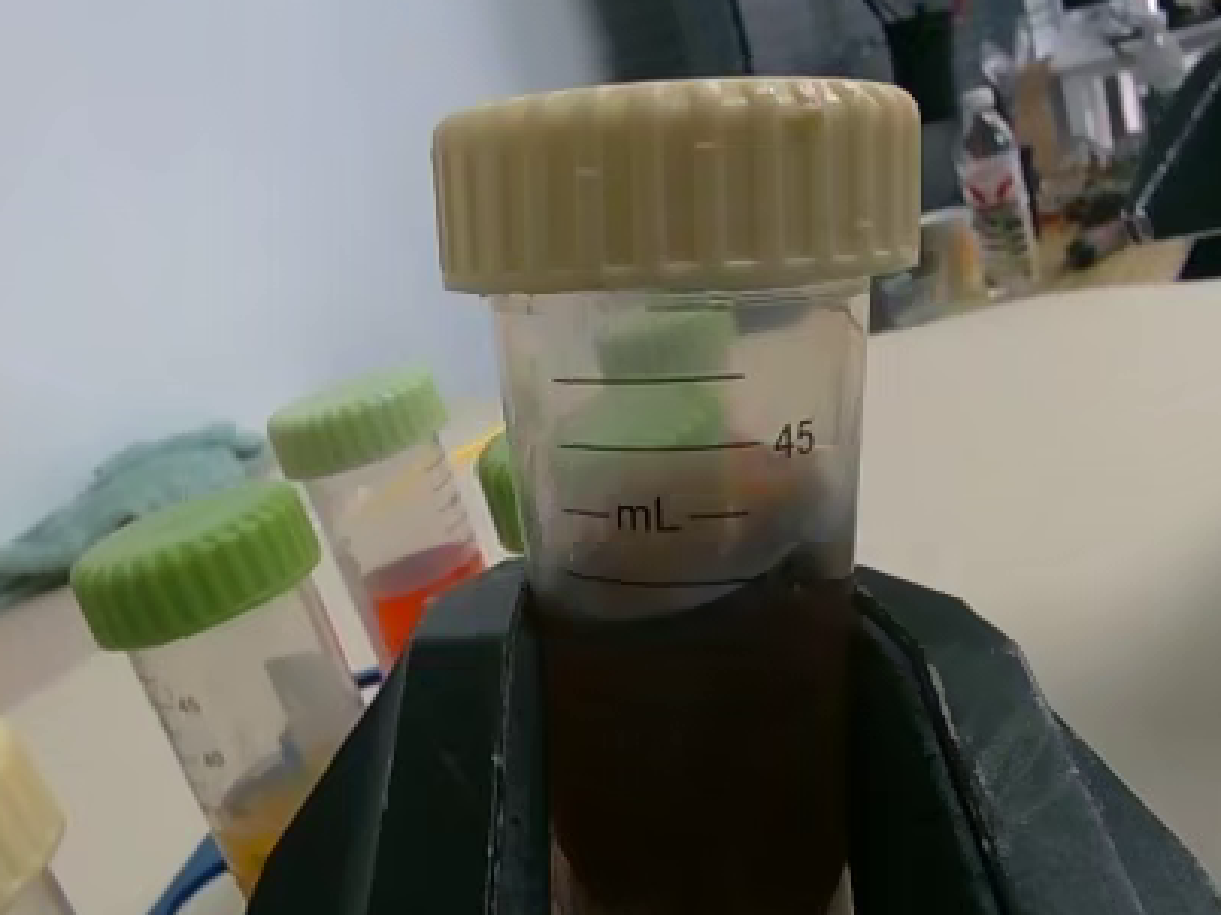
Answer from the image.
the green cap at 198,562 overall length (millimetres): 32
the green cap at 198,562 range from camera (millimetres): 161
